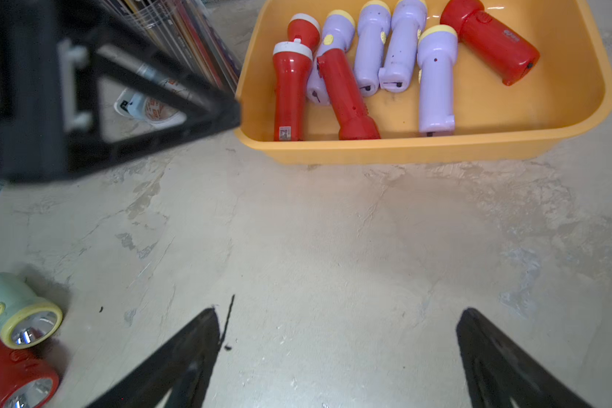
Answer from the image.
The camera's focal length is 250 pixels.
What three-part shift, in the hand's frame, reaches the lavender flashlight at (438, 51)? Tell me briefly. The fingertips need to go 111 millimetres to the right, 90 millimetres up and 259 millimetres forward.
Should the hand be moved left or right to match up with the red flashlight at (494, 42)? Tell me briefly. Right, I think.
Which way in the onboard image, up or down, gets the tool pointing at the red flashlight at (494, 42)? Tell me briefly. Go up.
